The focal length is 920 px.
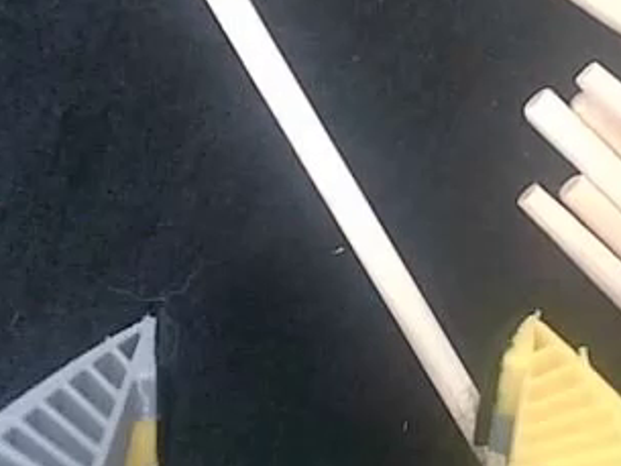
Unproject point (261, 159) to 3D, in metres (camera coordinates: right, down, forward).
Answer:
(-0.008, -0.012, 0.145)

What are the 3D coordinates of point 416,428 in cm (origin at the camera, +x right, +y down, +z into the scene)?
(1.7, 3.2, 15.0)

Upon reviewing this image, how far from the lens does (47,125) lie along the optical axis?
0.466 ft

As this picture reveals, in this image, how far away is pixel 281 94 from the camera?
14.4 cm

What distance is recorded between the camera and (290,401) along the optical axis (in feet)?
0.49

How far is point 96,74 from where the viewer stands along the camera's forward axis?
0.14 metres

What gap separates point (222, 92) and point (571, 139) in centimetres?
5.6

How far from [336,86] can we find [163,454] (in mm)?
65

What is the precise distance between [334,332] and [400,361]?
0.038 feet

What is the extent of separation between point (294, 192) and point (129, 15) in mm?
38

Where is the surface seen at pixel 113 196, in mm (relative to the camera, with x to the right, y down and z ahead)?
(-31, -6, 144)

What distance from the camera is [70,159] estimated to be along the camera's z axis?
0.14 m

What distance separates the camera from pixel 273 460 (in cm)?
14.9

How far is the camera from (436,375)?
0.15m

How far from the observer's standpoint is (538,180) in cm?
14.9

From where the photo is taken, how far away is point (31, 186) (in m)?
0.14

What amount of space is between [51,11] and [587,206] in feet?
0.29

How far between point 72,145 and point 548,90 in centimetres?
7.6
